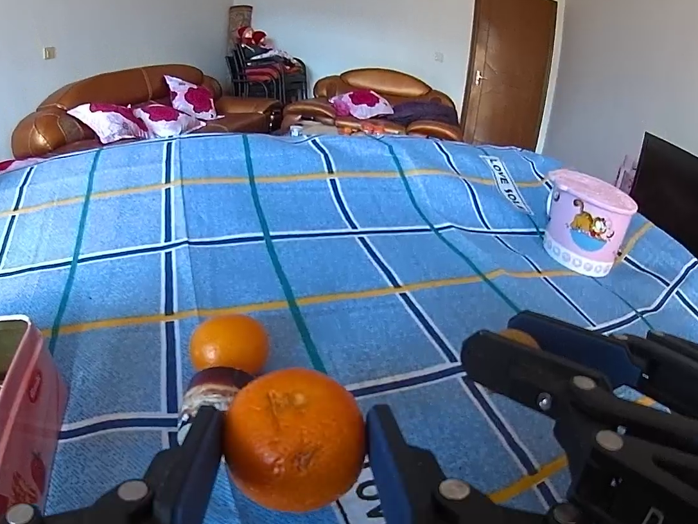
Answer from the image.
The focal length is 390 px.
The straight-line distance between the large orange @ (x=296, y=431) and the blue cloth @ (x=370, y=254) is two hundred twenty-one millimetres.
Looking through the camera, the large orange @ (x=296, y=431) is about one hundred six millimetres away.
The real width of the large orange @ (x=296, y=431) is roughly forty-one millimetres.
